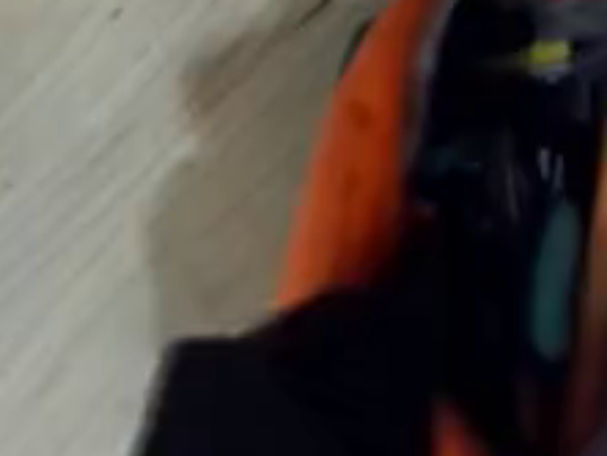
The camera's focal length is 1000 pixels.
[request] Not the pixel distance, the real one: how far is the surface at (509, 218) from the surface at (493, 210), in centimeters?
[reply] Approximately 0.4 centimeters
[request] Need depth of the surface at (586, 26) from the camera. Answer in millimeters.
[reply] Approximately 243 millimeters
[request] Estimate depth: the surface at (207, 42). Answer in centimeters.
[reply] Approximately 26.5 centimeters
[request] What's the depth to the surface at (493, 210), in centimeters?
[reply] Approximately 23.9 centimeters
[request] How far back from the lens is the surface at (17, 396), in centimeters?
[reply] Approximately 27.5 centimeters
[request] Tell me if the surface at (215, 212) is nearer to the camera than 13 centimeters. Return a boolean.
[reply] False
